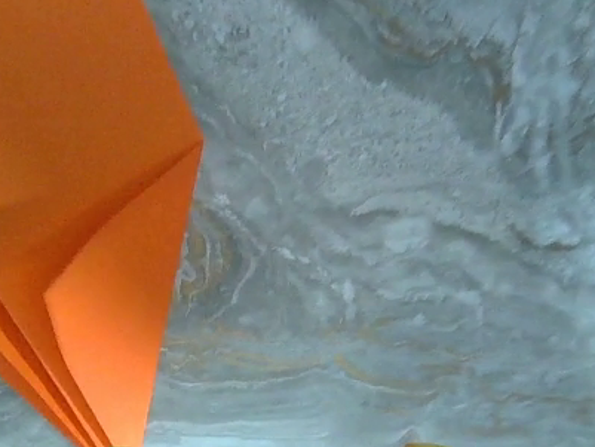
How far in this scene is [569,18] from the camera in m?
0.294

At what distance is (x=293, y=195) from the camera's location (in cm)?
23.9

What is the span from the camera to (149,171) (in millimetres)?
203

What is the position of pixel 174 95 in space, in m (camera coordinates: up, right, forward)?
(0.047, -0.046, 0.216)

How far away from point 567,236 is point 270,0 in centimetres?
17.6

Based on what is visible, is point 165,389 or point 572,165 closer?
point 165,389

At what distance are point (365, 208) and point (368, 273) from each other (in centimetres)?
2.8

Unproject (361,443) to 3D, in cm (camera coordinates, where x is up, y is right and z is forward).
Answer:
(-9.3, 2.7, 24.3)

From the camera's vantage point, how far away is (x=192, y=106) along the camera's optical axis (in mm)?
226

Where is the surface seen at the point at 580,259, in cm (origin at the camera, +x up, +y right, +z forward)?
(-1.8, 13.7, 28.9)

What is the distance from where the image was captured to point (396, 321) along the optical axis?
25.2 cm

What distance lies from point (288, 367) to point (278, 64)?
0.402 feet

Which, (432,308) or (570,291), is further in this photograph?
(570,291)

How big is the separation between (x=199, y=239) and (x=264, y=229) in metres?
0.027

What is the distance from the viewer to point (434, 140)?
0.264 meters

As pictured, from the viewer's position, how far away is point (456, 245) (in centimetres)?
26.5

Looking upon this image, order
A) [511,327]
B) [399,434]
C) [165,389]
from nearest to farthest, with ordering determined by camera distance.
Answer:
[165,389]
[399,434]
[511,327]

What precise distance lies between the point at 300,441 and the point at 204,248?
0.088m

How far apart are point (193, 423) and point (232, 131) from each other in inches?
4.53

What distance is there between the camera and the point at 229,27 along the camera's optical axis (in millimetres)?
233

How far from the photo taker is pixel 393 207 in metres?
0.255

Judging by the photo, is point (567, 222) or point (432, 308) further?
point (567, 222)

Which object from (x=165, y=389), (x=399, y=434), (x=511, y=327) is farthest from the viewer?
(x=511, y=327)
